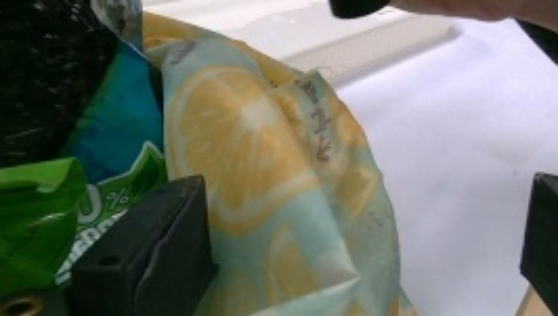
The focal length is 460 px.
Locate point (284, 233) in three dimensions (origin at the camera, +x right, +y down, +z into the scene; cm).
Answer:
(0.1, 1.6, 9.7)

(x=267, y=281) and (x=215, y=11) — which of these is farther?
(x=215, y=11)

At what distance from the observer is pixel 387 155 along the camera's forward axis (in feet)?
0.98

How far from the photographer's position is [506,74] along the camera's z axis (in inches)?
16.30

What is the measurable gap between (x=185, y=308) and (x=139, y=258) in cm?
2.1

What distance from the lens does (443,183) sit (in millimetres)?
281

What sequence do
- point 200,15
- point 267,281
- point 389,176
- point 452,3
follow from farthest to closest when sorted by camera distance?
point 200,15, point 389,176, point 452,3, point 267,281

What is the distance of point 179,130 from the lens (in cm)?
12.2

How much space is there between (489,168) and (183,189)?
0.860 feet

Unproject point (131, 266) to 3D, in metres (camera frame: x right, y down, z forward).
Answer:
(-0.020, 0.015, 0.065)

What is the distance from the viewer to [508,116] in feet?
1.16

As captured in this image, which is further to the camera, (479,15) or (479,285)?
(479,285)

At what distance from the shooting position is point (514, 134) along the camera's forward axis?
0.33m

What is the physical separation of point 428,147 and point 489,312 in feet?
0.43

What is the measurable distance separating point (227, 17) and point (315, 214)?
383 millimetres

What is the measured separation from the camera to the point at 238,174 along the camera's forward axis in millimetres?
107

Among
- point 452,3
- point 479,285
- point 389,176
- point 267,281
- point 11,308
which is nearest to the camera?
point 11,308

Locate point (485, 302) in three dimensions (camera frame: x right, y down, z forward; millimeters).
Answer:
(101, 71, 211)

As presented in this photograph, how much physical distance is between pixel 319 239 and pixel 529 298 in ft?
0.58

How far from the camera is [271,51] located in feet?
1.31

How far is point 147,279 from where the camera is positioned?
0.07 meters

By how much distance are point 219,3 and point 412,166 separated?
0.28 m

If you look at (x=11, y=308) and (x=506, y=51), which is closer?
(x=11, y=308)
